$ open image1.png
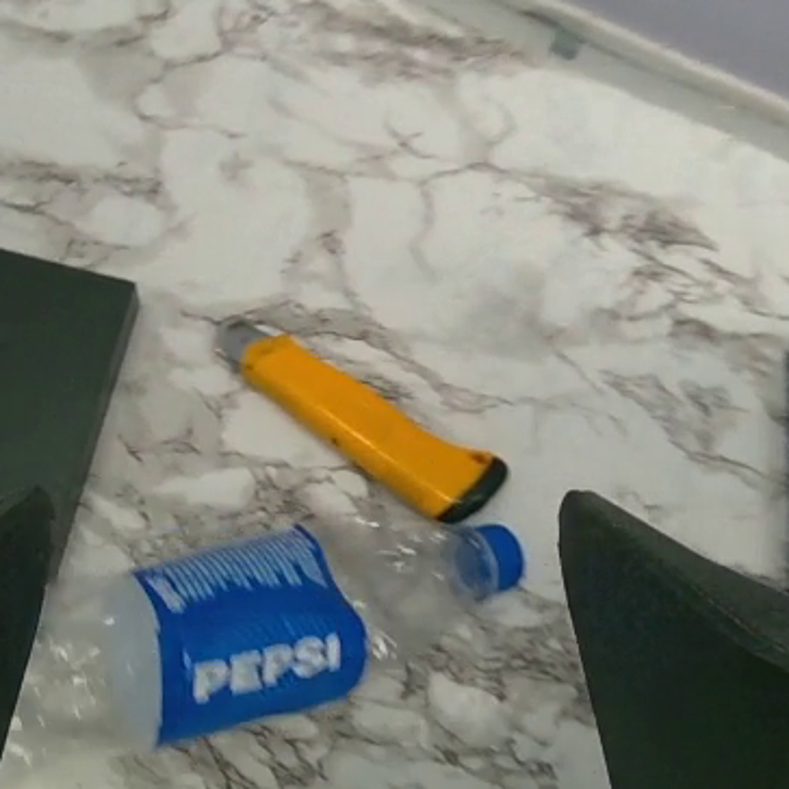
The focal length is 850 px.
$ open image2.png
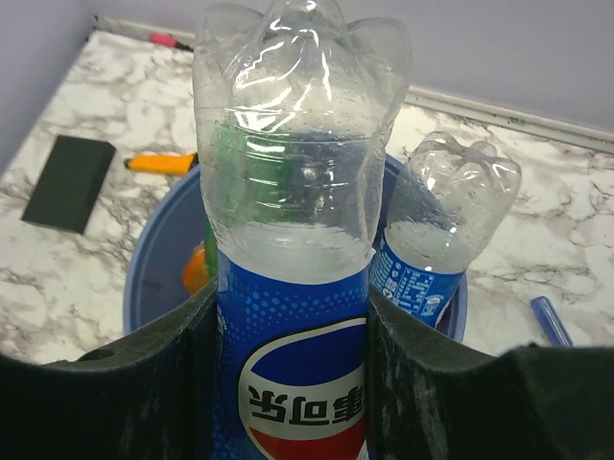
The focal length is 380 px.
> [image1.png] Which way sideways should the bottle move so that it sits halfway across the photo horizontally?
right
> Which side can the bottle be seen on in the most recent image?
right
